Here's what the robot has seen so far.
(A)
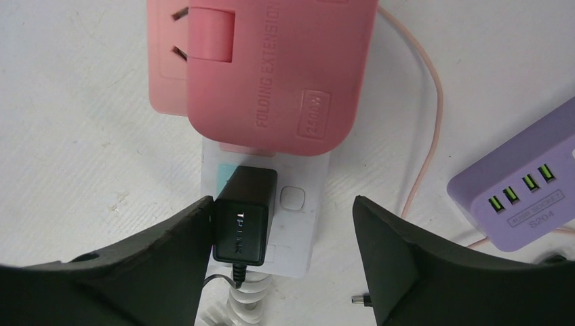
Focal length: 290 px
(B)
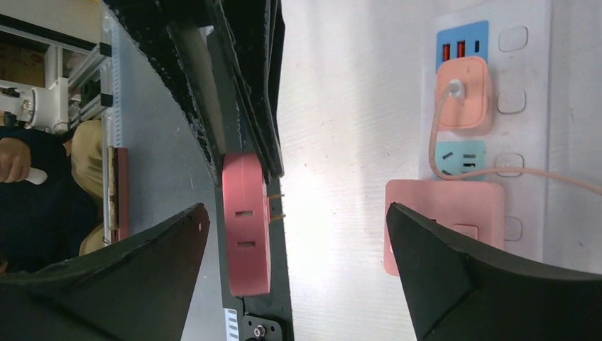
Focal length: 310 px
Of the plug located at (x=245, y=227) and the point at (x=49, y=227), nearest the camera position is the plug located at (x=245, y=227).
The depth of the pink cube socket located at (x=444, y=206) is 0.167 m.
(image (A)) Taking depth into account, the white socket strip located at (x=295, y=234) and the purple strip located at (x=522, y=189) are 0.139 m apart.
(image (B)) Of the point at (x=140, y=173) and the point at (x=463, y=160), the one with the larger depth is the point at (x=140, y=173).
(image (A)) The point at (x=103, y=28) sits 0.188 m from the camera.
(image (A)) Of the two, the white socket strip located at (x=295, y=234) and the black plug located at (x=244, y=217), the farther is the white socket strip.
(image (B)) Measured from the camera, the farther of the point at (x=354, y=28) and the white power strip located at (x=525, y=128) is the point at (x=354, y=28).
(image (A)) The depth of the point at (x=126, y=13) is 0.185 m.
